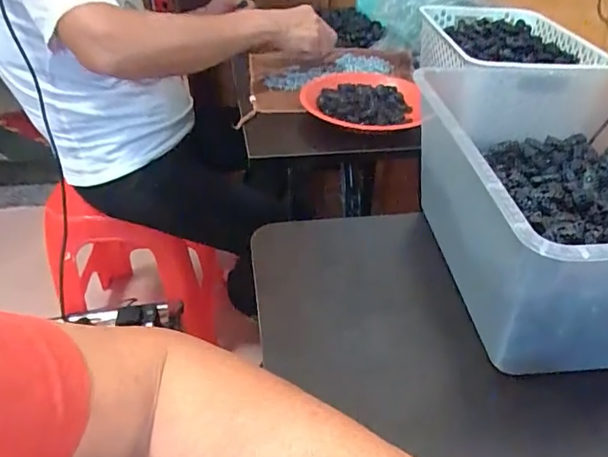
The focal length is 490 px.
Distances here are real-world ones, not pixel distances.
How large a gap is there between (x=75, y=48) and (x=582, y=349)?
708 millimetres

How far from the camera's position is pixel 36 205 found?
188.1 centimetres

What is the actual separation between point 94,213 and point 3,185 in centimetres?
105.7

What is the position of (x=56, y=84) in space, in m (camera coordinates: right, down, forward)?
(-0.413, -0.240, 0.869)

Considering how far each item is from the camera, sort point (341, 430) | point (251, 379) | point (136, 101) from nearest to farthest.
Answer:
point (341, 430)
point (251, 379)
point (136, 101)

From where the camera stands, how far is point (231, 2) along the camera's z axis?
0.987 m

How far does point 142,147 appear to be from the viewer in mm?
977

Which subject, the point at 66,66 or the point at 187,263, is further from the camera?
the point at 187,263

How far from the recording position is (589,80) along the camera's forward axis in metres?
0.618

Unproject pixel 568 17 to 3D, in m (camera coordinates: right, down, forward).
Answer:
(0.475, -0.376, 0.869)

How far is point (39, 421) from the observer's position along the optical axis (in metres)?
0.225

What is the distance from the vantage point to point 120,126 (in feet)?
3.084

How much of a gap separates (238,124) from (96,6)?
23.0 centimetres

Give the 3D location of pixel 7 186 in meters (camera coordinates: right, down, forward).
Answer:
(-1.064, -0.147, 1.857)

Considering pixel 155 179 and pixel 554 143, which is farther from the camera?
pixel 155 179

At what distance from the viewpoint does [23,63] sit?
804 mm

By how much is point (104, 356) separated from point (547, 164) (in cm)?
45.3

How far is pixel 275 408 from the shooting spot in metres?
0.269

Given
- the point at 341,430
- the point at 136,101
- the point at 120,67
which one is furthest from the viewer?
the point at 136,101

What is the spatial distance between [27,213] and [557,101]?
1851 millimetres

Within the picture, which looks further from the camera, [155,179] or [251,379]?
[155,179]

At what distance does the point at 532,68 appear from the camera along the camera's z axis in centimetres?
60.1

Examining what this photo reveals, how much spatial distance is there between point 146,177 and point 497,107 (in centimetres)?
67.3
